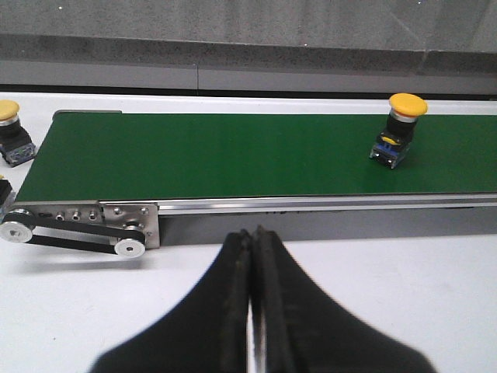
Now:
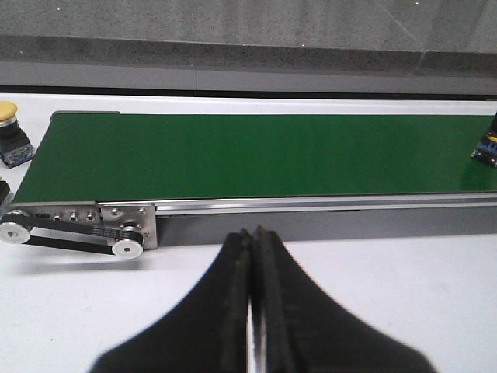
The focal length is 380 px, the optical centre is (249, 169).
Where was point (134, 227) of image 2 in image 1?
[137, 226]
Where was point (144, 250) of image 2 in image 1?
[147, 249]
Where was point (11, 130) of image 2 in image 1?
[13, 129]
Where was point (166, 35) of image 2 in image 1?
[168, 34]
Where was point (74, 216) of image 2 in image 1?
[76, 215]
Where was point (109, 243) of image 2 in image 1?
[112, 242]
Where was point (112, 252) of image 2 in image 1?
[114, 252]
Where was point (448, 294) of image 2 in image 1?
[451, 294]
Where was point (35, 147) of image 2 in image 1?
[37, 146]
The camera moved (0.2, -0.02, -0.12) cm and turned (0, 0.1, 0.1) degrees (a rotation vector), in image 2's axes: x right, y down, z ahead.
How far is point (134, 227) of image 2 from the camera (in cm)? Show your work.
Match in image 1: (137, 226)
Lens distortion: small
With the camera's turn undone = (137, 226) rotated by (0, -0.1, -0.1) degrees = (136, 226)
Shift in x = 136 - 134 = 2 px, too small to triangulate
Depth by eye ~ 37.5 cm
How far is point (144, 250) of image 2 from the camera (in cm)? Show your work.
Match in image 1: (147, 249)
Lens distortion: small
With the camera's turn undone = (147, 249) rotated by (0, -0.1, -0.1) degrees = (146, 249)
Shift in x = 146 - 144 = 2 px, too small to triangulate
Depth by eye ~ 40.4 cm
